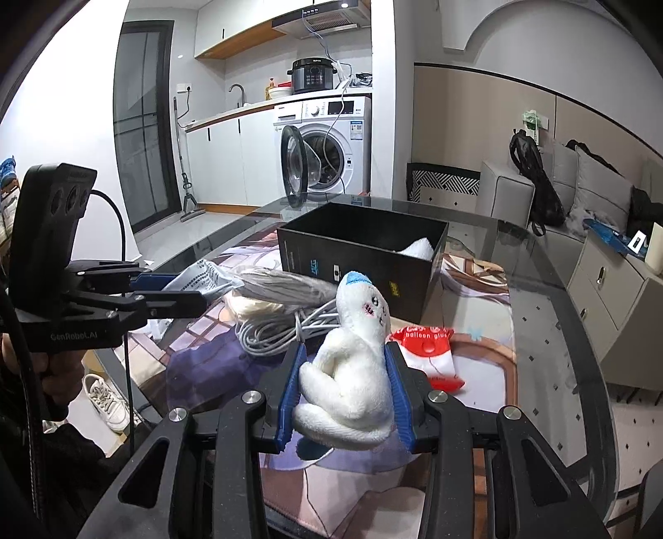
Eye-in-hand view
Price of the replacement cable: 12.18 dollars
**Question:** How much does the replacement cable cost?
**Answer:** 12.18 dollars

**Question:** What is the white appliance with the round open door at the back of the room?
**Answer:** It is a front-loading washing machine.

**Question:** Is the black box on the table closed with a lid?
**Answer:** No, the black box is open at the top.

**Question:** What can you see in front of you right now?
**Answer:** My gripper is holding a small plush toy over a glass table with an open black box and coiled cables on it, with a kitchen area and a sofa in the background.

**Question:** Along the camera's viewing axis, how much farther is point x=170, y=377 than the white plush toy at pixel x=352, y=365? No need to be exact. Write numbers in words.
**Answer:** Ninety-five millimetres

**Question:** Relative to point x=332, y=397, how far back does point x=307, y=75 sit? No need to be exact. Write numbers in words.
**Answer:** One thousand forty-four millimetres

